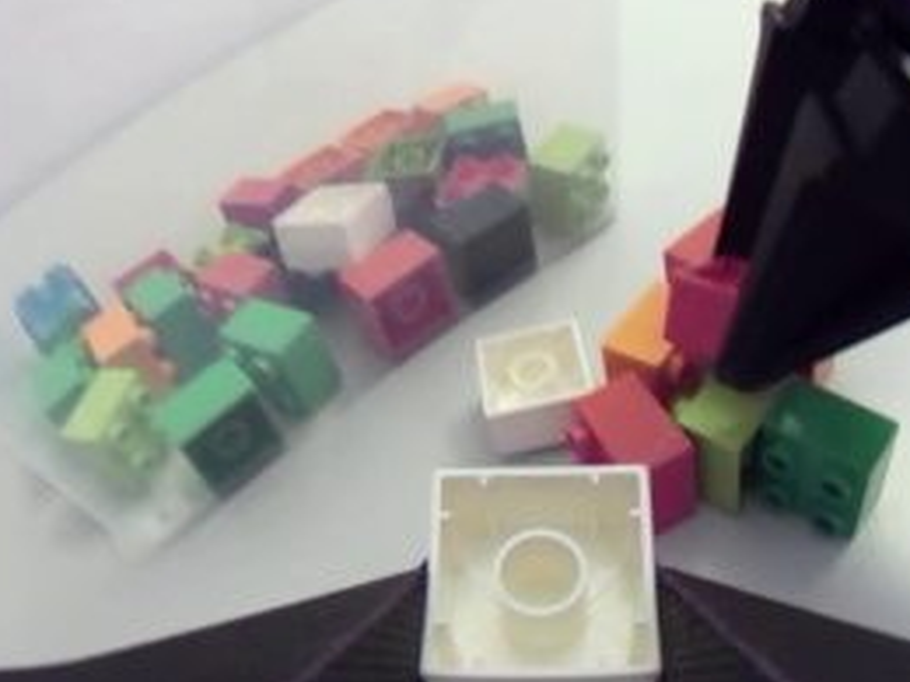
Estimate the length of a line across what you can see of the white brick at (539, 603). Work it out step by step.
Physical size ≈ 2.9 cm
Opposite edges: (536, 472), (541, 678)
Size in pixels = √((541 - 536)² + (678 - 472)²) = 206 px
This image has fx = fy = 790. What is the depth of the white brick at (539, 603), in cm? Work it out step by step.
Depth = focal length · physical size / size in pixels = 790 · 2.9 / 206 = 11.1 cm
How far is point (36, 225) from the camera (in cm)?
15.4
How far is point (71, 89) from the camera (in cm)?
13.9
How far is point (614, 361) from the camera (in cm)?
22.3
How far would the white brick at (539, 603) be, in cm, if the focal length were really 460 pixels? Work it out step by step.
Depth = focal length · physical size / size in pixels = 460 · 2.9 / 206 = 6.5 cm
